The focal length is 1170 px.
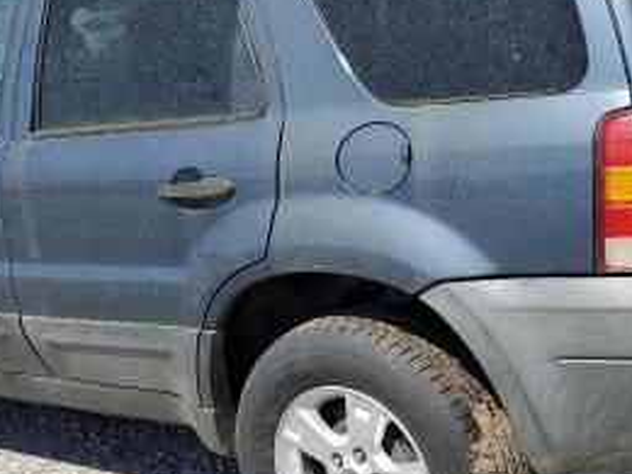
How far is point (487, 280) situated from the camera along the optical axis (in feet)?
8.50

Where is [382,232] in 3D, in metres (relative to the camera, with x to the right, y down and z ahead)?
(0.15, -0.01, 2.71)

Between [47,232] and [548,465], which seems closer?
[548,465]

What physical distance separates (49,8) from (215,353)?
1.17m

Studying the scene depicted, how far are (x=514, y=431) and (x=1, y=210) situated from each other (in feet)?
5.73

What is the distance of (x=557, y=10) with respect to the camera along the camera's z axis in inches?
100

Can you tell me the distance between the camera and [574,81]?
2.50 meters

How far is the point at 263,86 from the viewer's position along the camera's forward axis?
117 inches

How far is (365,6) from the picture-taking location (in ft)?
9.26

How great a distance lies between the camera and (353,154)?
9.10 feet

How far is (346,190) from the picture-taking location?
9.12ft

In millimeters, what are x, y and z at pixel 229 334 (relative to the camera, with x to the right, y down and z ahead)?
(-236, 267, 3202)

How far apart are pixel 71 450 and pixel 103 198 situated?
1.47 m

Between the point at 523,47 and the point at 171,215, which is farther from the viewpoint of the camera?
the point at 171,215

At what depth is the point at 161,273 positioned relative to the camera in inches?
126

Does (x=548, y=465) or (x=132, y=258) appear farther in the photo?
(x=132, y=258)

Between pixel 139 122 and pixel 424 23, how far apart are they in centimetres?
93

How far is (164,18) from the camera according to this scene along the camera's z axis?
10.6 feet

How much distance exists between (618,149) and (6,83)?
1989mm

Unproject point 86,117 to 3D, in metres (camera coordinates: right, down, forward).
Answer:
(-0.66, -0.34, 3.40)

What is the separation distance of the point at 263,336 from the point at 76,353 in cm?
63
